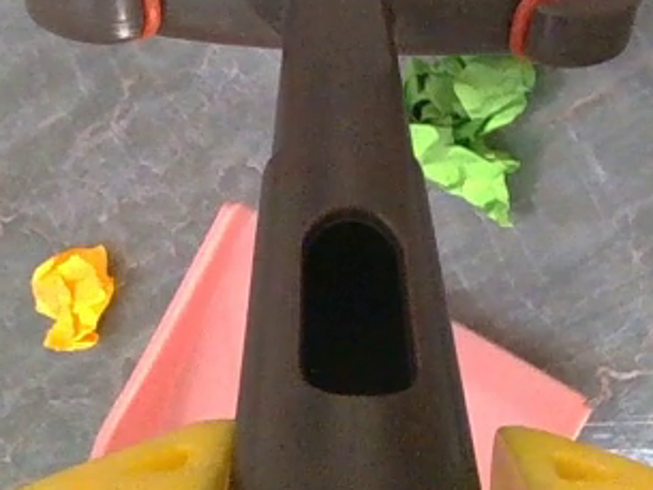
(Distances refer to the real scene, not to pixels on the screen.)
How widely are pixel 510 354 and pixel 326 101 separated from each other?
0.632ft

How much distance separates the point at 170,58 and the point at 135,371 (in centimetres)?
13.4

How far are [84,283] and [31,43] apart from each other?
113 mm

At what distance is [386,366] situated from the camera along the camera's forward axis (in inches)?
3.44

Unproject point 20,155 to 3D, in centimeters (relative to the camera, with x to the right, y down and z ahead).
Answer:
(-14.4, -4.3, 40.1)

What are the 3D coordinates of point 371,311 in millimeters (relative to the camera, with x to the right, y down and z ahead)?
(5, 7, 94)

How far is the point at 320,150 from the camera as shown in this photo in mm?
113

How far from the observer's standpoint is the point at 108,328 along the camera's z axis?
1.293 feet

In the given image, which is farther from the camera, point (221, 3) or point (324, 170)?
point (221, 3)

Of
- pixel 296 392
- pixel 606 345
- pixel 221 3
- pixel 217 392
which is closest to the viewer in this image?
pixel 296 392

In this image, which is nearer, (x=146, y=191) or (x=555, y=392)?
(x=555, y=392)

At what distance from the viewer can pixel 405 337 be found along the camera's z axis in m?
0.089

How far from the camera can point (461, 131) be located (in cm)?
26.5

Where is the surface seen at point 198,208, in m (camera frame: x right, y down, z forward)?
(-0.053, -0.016, 0.355)

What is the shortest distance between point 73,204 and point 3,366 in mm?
102

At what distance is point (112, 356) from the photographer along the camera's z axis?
397mm

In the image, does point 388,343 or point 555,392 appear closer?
point 388,343

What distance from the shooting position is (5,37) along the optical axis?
39.1cm

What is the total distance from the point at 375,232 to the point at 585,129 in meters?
0.190

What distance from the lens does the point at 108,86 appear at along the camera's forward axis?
0.366 meters

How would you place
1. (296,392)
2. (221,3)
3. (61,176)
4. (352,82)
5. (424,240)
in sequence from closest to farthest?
(296,392), (424,240), (352,82), (221,3), (61,176)

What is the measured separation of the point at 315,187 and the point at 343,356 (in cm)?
2.5

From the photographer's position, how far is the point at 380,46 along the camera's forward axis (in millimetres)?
138
